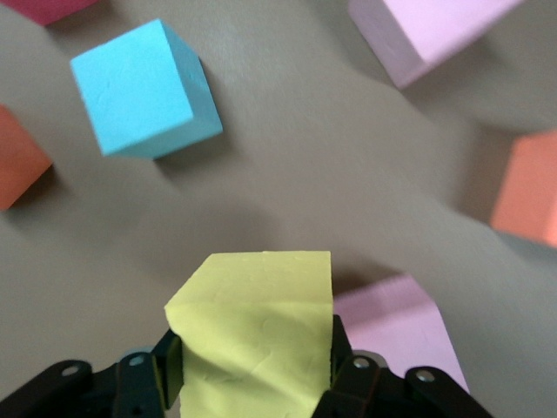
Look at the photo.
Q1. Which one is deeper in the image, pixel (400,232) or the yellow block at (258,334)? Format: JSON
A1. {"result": "pixel (400,232)"}

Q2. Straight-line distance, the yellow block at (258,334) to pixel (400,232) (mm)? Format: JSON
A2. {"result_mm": 152}

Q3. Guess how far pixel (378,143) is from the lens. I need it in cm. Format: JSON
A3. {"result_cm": 23.5}

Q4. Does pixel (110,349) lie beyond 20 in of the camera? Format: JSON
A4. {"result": false}

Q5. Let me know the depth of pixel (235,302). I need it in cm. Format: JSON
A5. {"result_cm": 12.6}

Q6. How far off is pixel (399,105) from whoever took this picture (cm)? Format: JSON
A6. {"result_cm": 23.0}

